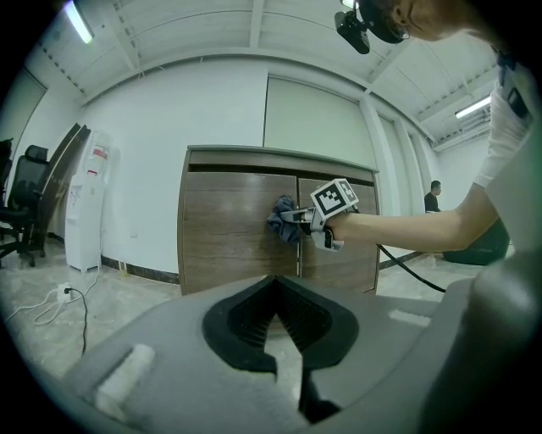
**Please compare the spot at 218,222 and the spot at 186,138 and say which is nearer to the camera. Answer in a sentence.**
Pretty sure it's the spot at 218,222.

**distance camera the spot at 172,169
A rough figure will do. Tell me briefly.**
Looks like 33 in.

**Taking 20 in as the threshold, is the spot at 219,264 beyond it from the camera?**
No

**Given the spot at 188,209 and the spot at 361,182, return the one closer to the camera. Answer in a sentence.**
It looks like the spot at 188,209 is nearer.

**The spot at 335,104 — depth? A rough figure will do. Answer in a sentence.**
The camera is 52 in from the spot at 335,104.

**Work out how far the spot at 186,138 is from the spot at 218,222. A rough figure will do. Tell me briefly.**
Close to 40 in.

